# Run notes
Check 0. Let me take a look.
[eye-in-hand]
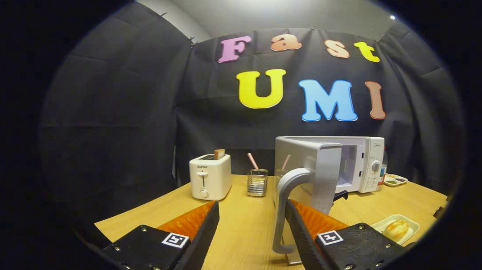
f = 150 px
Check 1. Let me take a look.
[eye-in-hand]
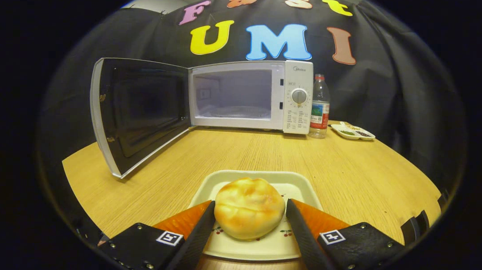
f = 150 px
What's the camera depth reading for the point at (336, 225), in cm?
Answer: 6.9 cm
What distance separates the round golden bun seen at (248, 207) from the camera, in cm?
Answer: 11.1 cm
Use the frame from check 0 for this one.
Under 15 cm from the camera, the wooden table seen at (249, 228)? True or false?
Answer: False
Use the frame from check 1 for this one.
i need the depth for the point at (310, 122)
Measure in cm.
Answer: 37.8 cm
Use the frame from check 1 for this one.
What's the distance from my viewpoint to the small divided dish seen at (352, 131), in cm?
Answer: 42.3 cm
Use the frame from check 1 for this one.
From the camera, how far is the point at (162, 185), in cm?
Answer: 21.9 cm
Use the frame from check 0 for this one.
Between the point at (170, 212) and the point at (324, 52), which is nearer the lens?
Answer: The point at (170, 212)
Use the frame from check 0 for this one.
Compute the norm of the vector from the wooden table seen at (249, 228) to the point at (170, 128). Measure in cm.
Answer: 83.8 cm
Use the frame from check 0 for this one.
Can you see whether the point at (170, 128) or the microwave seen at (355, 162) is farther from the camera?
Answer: The point at (170, 128)
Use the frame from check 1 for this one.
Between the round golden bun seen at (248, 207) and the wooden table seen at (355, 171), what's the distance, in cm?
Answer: 24.6 cm
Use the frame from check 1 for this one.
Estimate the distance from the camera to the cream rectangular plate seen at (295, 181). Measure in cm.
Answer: 20.1 cm
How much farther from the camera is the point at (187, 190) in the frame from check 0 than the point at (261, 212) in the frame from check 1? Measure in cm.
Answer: 48.9 cm
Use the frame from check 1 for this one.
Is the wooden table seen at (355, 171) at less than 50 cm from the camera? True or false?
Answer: True
